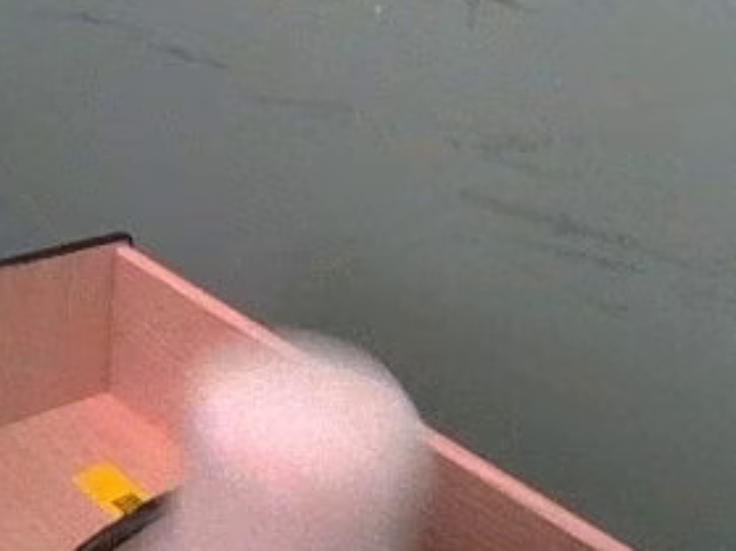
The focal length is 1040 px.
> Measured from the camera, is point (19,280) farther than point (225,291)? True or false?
False.
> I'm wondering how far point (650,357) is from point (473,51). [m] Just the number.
0.104
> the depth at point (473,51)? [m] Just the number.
0.320
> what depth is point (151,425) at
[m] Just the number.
0.328
